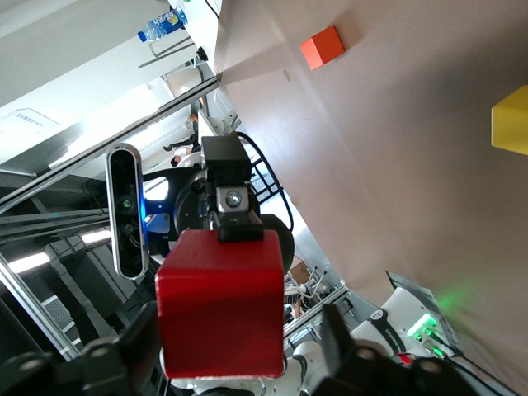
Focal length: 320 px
Query: A graduated filter darkens the photo progressively toward its top edge. Which of the yellow cube @ column 510, row 111 or the red block @ column 219, row 290 gets darkened more?
Result: the yellow cube
Query: To help a person at the camera spot the yellow cube @ column 510, row 111, should I tell them it's left or right of the red block @ column 219, row 290?
Result: right
Query: First claim: the red block @ column 219, row 290 is closer to the camera than the yellow cube @ column 510, row 111. Second claim: the yellow cube @ column 510, row 111 is closer to the camera than the red block @ column 219, row 290. Which should be accepted, the first claim or the second claim?
Result: the first claim
Query: Seen from the camera, is the motion left or right when the hand shifts sideways from where the yellow cube @ column 510, row 111 is to where the red block @ column 219, row 290 is?
Result: left
